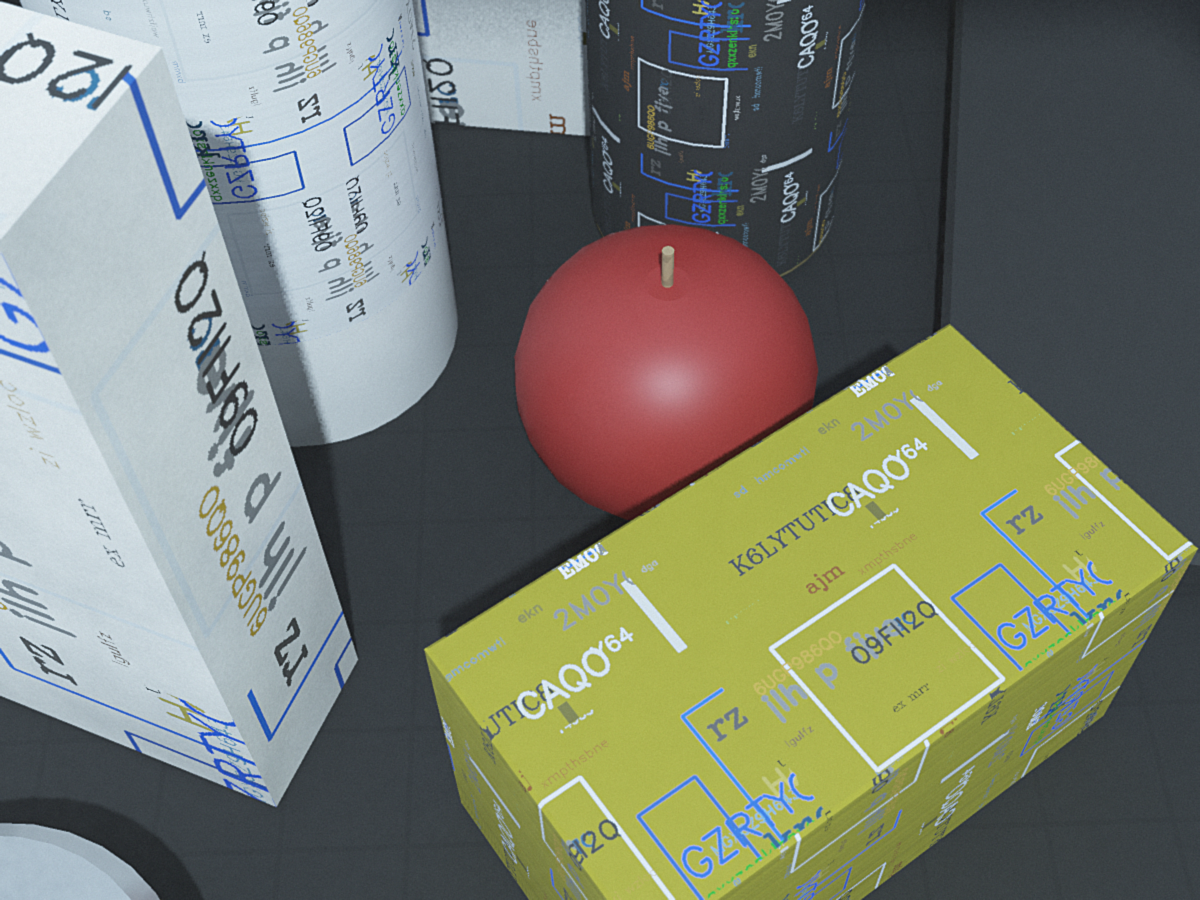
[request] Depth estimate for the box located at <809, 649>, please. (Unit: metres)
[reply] 0.271m
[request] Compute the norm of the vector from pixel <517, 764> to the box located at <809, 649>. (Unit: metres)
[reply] 0.054m
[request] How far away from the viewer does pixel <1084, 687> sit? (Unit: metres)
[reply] 0.306m
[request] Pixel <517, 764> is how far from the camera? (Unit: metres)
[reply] 0.260m
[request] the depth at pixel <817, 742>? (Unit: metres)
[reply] 0.261m
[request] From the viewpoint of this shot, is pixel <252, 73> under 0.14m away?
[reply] no
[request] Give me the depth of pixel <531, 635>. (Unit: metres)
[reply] 0.273m
